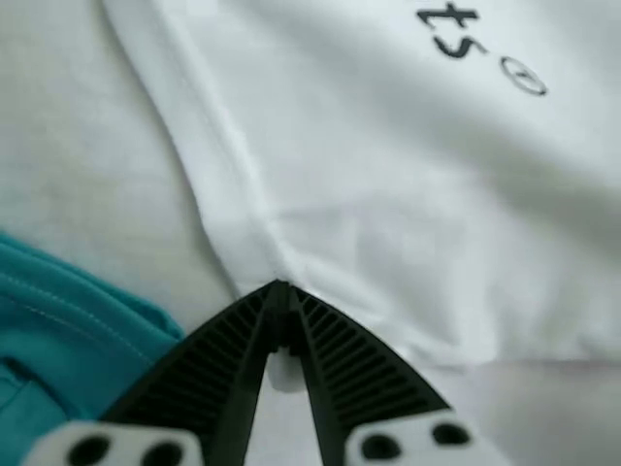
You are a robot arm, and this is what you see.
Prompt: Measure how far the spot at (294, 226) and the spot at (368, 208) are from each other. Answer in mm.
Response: approx. 21 mm

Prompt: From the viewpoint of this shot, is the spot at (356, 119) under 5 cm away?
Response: no

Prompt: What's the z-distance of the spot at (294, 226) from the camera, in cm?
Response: approx. 12 cm

